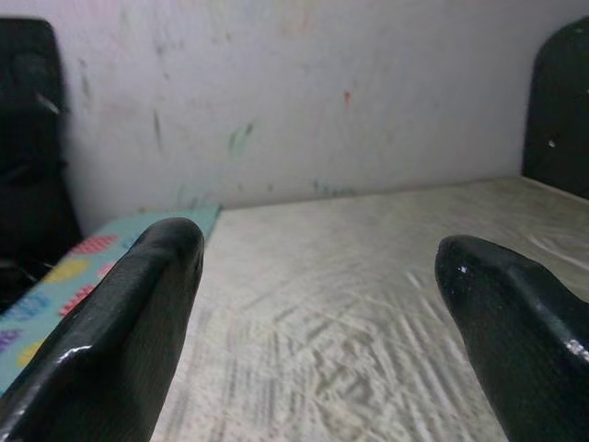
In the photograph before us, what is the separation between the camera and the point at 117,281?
7.1cm

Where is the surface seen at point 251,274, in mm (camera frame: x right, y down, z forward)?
(-119, 142, 949)

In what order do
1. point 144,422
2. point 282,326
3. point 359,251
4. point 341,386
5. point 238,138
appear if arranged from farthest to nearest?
point 238,138 > point 359,251 > point 282,326 > point 341,386 > point 144,422

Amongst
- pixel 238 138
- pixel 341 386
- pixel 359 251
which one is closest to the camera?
pixel 341 386

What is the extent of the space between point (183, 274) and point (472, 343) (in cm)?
6.8

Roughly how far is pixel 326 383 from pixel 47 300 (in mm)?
729

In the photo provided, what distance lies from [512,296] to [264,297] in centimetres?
79.9

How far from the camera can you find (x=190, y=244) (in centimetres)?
9.2

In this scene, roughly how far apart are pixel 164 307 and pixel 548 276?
77 mm

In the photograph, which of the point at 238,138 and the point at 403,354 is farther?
the point at 238,138

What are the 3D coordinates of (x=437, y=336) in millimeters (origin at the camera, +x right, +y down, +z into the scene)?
(253, 215, 682)

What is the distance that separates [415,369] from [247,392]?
0.904 ft

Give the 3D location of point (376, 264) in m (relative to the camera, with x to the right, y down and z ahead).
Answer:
(0.196, 0.115, 0.942)

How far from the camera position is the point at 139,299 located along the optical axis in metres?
0.07

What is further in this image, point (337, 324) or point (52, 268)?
point (52, 268)

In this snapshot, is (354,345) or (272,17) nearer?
(354,345)

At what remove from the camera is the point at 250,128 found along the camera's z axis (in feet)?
4.52

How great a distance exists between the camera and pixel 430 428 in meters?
0.51

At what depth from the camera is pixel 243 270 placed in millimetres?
973

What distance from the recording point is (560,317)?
2.51 inches

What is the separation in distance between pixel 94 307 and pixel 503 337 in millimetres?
77

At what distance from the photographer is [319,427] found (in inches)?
20.69

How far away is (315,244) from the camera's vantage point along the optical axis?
3.545 feet
